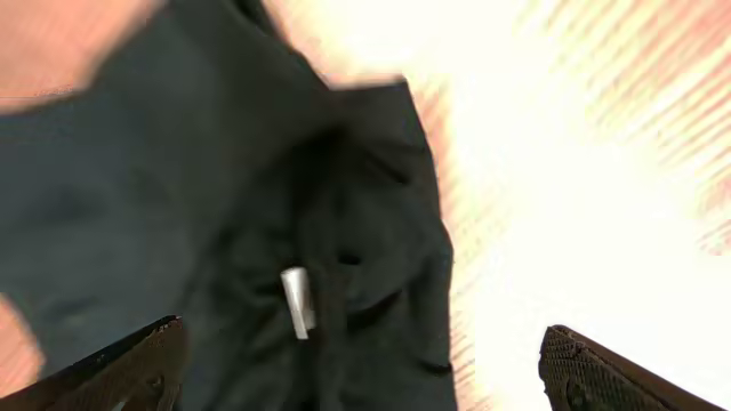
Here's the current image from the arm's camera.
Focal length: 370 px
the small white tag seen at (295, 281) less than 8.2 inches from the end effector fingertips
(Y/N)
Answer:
Y
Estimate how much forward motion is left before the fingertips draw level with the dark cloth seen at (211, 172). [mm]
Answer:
Around 111 millimeters
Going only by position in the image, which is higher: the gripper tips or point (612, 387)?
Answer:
The gripper tips
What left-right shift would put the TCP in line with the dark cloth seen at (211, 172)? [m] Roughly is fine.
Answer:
Left by 0.08 meters
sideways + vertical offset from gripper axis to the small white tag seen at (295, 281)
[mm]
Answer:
Left by 39 millimeters, down by 57 millimeters
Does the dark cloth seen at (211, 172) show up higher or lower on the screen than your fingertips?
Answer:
Higher
